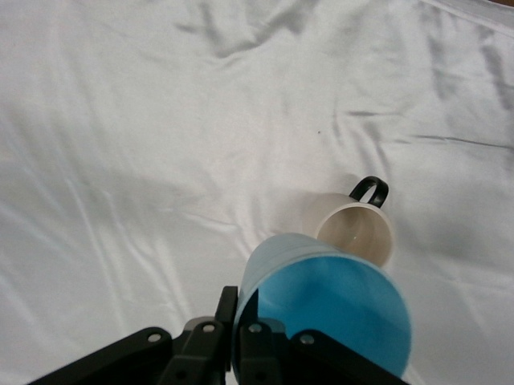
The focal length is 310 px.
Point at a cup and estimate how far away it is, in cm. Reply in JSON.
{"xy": [352, 224], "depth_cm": 42.4}
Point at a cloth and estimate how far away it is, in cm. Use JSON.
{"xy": [173, 131], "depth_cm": 39.8}
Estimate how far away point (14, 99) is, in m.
0.380
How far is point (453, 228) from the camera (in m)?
0.444
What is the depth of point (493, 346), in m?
0.484
